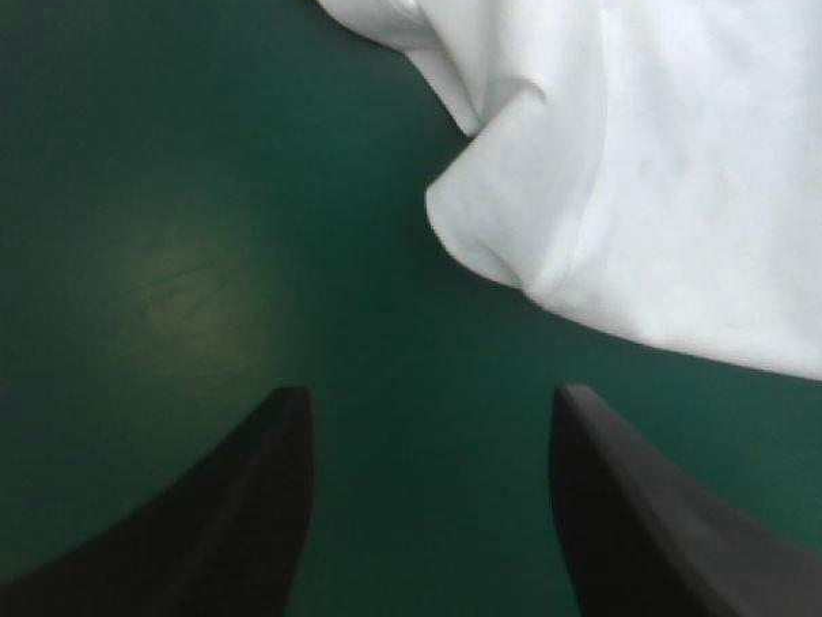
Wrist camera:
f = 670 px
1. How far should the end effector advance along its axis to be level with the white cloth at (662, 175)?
101 millimetres from the fingertips.
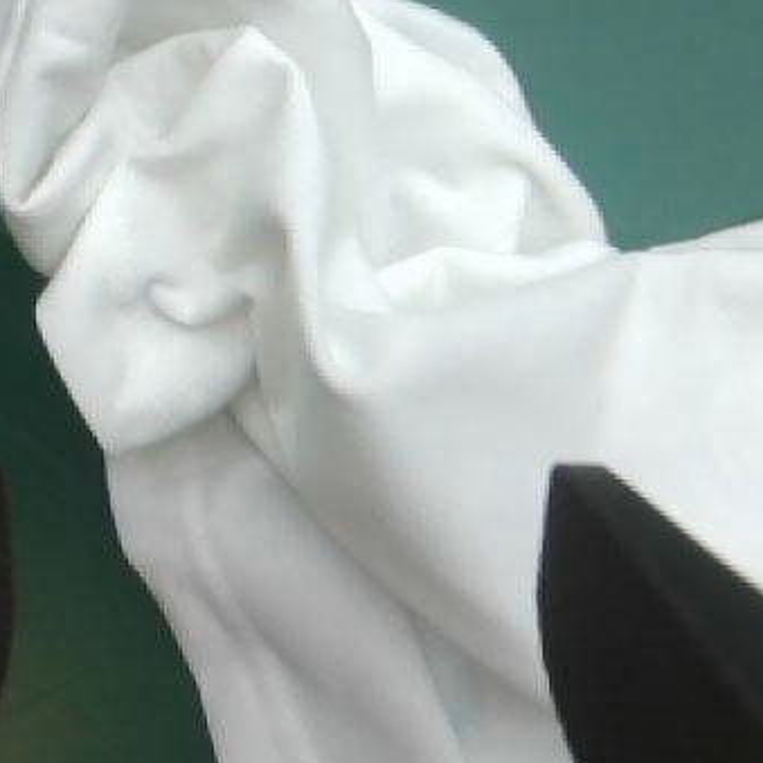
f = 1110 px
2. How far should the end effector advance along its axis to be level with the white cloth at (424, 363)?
96 millimetres from the fingertips.
